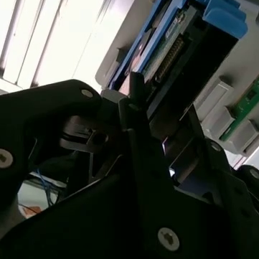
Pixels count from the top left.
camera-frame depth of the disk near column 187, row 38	4.7 in
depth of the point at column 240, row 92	12.3 in
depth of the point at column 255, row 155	14.5 in
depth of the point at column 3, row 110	3.3 in
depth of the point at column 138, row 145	3.7 in
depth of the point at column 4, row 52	12.4 in
